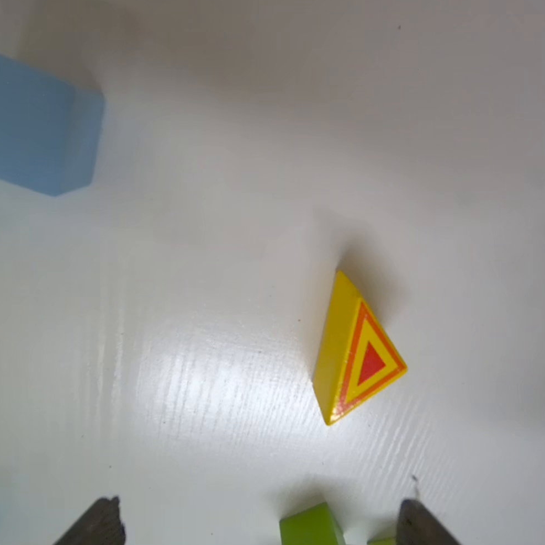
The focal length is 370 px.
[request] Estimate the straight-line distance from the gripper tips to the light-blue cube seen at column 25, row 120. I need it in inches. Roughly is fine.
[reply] approximately 5 inches
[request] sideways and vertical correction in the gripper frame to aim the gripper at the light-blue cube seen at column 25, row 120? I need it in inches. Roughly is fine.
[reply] left 2 inches and up 3 inches
